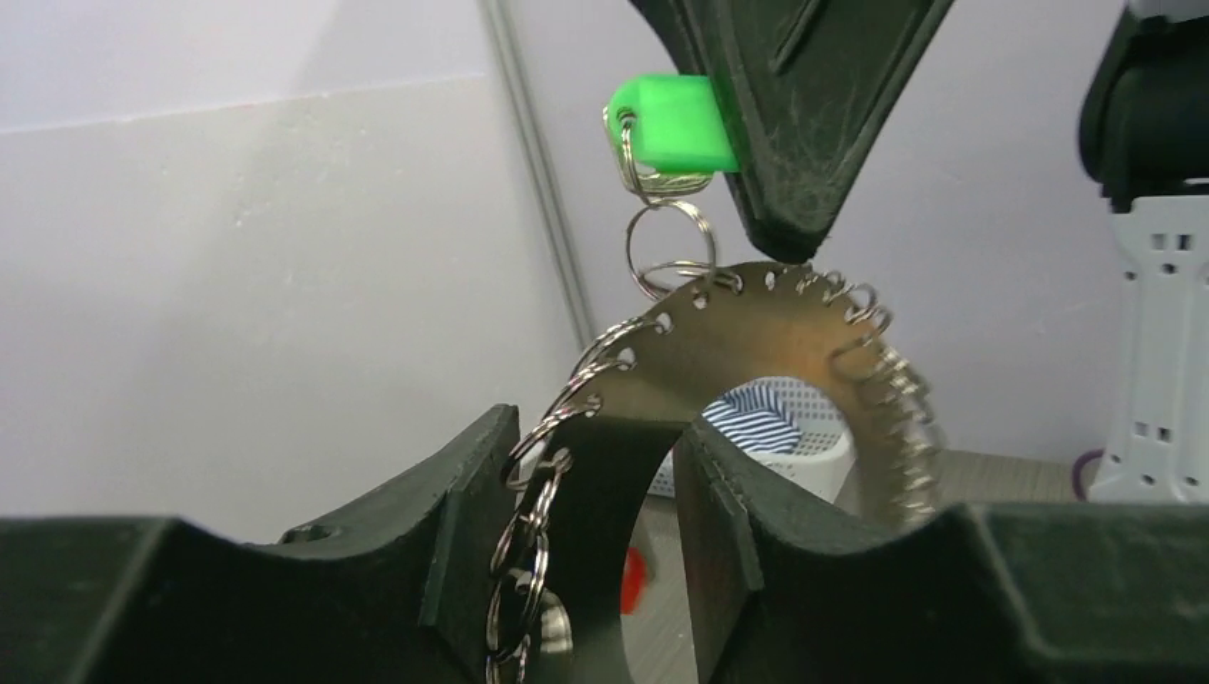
Taking the camera as the origin, where is the green key? Express it as x, y, z in cm along x right, y forward, z up. 1.5, 12.1, 4.2
